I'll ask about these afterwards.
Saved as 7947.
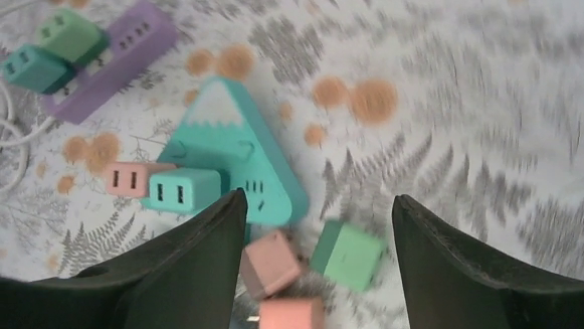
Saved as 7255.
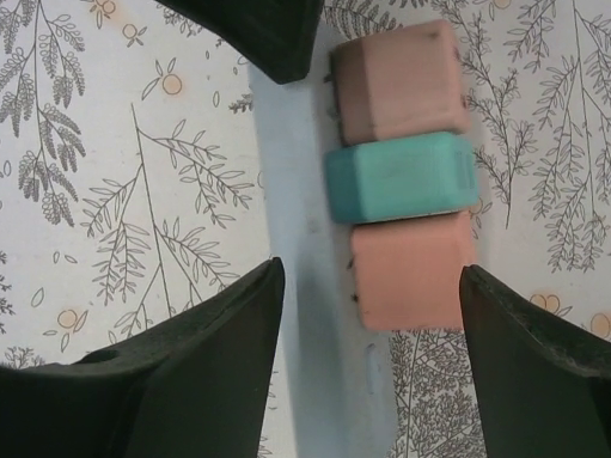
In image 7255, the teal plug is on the right.
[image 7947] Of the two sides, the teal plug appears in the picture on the left.
